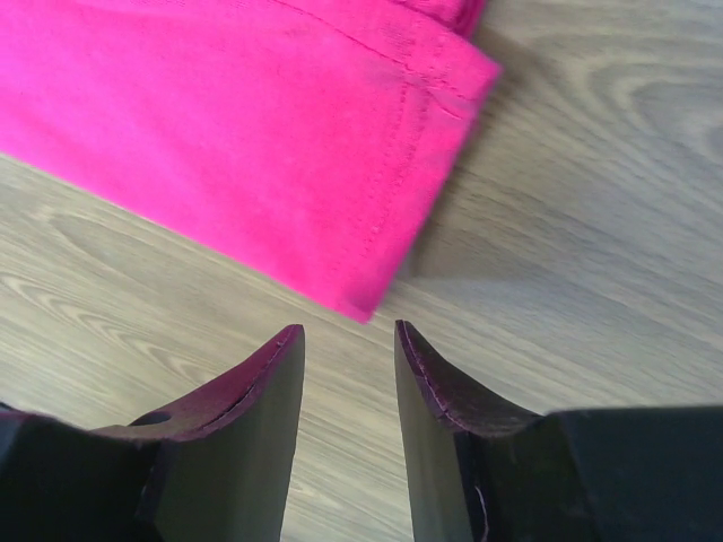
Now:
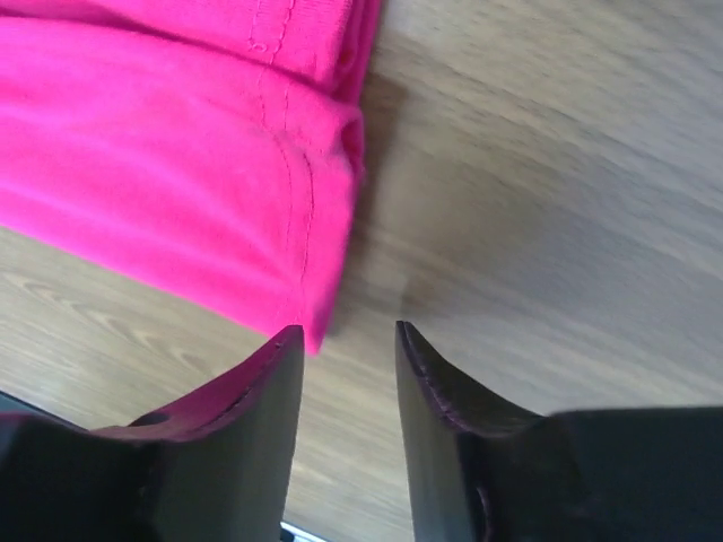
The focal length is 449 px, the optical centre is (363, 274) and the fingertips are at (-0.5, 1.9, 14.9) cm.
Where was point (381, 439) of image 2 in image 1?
[389, 463]
